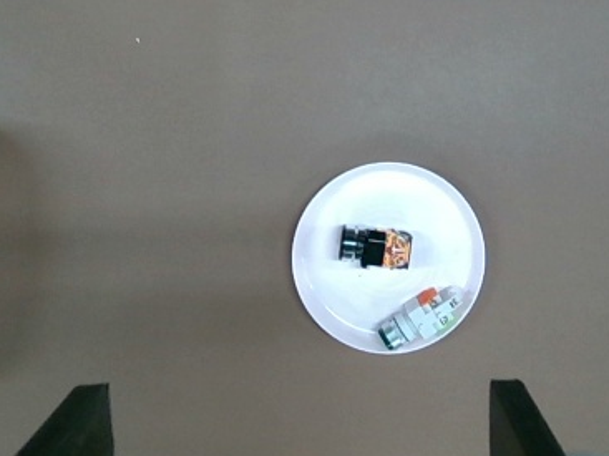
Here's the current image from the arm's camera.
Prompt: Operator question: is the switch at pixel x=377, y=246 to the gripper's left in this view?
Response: No

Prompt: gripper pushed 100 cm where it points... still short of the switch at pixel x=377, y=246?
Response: No

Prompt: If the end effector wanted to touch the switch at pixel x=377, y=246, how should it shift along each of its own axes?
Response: 4.8 cm to the right, 7.3 cm down, 43.8 cm forward

